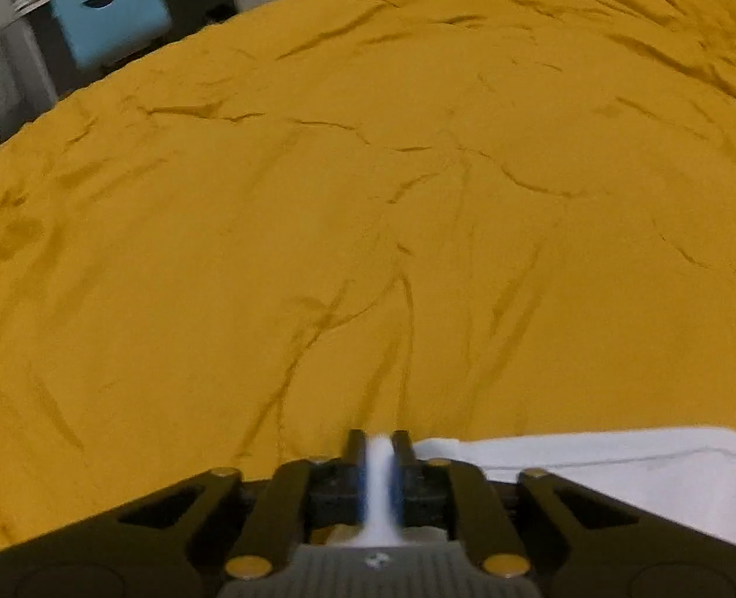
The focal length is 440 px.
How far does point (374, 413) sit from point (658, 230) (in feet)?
0.75

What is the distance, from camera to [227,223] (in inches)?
10.60

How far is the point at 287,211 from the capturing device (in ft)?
0.89

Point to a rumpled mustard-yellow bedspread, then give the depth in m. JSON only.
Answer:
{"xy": [385, 206], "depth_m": 0.270}

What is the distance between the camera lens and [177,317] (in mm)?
224

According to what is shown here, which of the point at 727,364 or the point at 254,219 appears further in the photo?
the point at 254,219

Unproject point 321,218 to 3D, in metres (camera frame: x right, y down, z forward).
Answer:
(-0.029, -0.050, 0.266)

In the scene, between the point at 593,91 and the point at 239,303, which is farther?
the point at 593,91

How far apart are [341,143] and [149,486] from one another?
0.27m

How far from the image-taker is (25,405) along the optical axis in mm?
191

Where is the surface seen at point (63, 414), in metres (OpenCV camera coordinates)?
(-0.165, 0.058, 0.188)

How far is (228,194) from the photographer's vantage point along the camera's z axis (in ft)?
0.95

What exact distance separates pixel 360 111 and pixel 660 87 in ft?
1.33

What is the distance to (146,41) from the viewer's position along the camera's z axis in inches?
49.25

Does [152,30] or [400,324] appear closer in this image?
[400,324]

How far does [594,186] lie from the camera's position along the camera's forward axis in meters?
0.28

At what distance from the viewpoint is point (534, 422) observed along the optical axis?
0.17m

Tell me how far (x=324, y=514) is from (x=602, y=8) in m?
0.88
